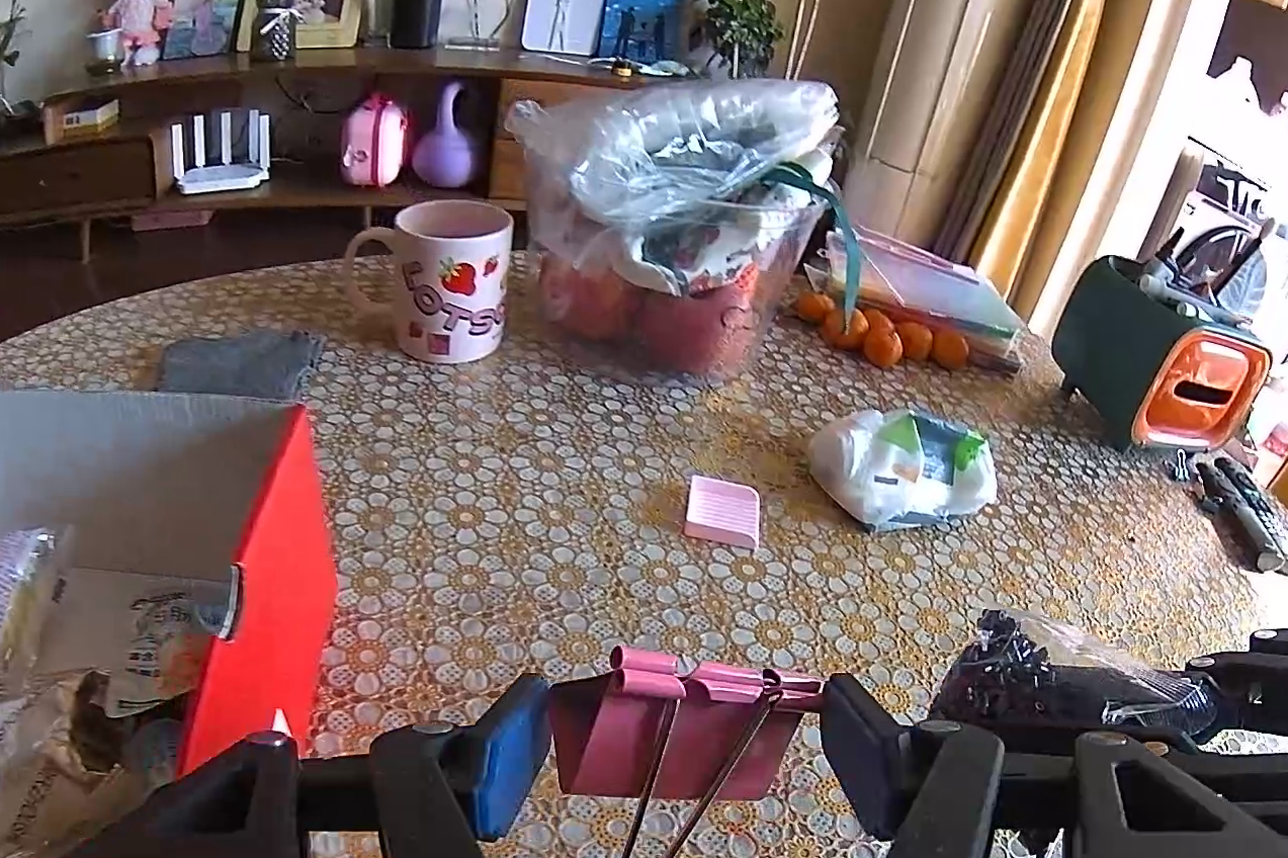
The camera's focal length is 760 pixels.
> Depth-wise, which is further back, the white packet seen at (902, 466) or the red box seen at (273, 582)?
The white packet is more distant.
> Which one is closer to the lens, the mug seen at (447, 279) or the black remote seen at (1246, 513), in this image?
That would be the mug.
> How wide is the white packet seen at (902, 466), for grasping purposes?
About 7.1cm.
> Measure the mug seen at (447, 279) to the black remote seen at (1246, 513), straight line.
About 68.5cm apart.
